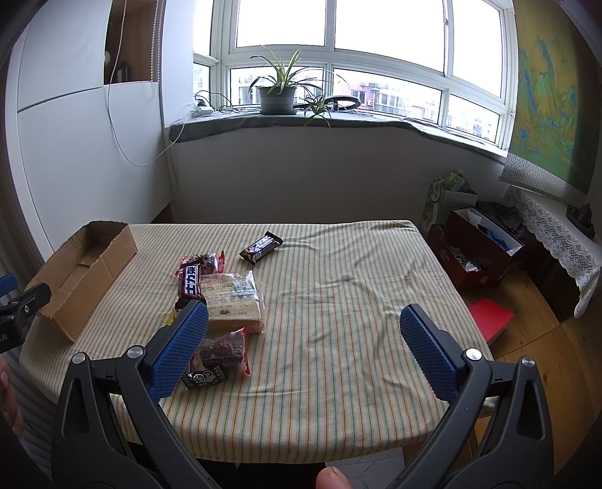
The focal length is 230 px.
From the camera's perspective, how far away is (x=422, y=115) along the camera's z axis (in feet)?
4.476

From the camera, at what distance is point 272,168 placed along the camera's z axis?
823mm

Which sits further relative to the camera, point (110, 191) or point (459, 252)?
point (459, 252)

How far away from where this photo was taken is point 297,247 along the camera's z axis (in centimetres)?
42.7

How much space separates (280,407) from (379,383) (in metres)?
0.113

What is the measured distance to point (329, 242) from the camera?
442 mm

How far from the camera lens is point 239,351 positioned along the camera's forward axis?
22.2 cm

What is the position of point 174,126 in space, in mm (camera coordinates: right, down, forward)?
(-492, -426, 719)

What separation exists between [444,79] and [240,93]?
146.4cm

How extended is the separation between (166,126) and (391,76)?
139.9cm

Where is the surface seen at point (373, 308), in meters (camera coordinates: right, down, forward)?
(0.102, 0.101, 0.311)

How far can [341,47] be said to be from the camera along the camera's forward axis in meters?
1.130

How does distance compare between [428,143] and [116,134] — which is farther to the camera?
[428,143]

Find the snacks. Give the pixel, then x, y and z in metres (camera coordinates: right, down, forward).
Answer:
(222, 297), at (-0.100, 0.075, 0.273)

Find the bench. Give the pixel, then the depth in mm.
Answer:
(339, 320), 292 mm

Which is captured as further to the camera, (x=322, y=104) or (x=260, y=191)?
(x=260, y=191)

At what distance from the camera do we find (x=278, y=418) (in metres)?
0.183

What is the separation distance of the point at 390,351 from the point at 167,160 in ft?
3.170

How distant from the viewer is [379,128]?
0.741 metres
